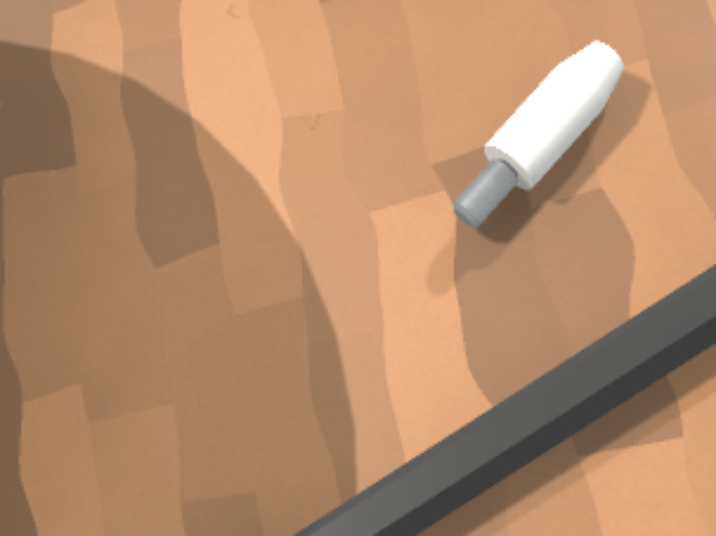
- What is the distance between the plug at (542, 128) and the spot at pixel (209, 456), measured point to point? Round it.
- 7 centimetres.
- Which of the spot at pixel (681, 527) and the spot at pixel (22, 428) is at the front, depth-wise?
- The spot at pixel (681, 527).
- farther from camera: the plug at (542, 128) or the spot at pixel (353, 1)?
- The spot at pixel (353, 1).
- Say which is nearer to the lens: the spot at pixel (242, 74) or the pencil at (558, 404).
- The pencil at (558, 404).
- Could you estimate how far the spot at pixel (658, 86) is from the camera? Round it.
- 17 centimetres.
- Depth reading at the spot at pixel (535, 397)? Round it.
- 14 centimetres.
